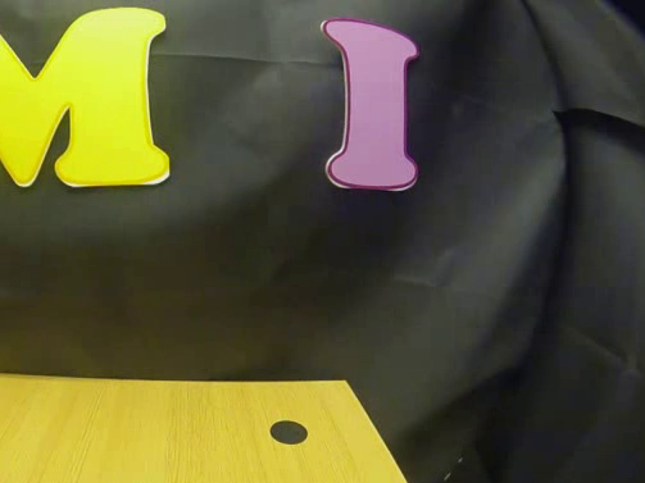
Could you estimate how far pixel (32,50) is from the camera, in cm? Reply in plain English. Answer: From where the picture was taken, pixel (32,50) is about 41.2 cm away.
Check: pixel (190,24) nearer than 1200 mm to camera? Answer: Yes.
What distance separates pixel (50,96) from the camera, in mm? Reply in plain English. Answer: Pixel (50,96) has a depth from the camera of 429 mm.
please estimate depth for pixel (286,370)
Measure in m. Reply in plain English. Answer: From where the picture was taken, pixel (286,370) is about 0.687 m away.
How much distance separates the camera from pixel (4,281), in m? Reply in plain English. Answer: From the viewpoint of this photo, pixel (4,281) is 0.453 m away.
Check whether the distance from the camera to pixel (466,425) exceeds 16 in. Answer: Yes.
